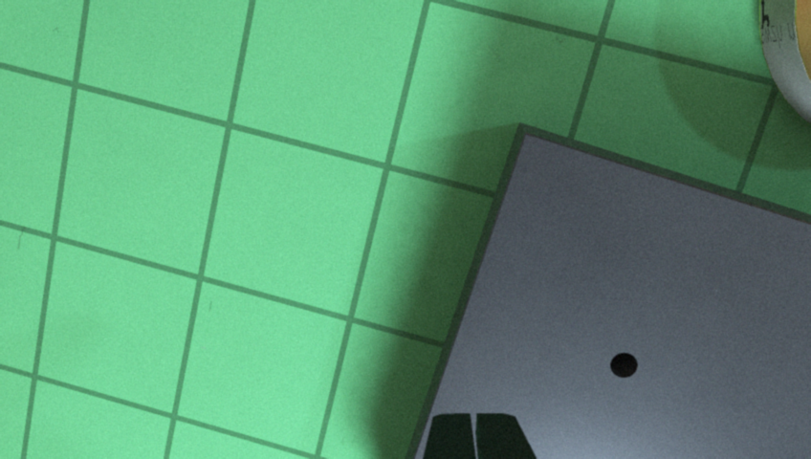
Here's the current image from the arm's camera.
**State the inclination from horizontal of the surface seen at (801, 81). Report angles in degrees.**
90

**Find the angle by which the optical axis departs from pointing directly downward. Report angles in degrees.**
13

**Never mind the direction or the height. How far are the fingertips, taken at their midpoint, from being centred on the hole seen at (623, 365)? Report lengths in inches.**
1.8

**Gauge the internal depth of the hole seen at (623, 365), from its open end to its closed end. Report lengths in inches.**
0.5

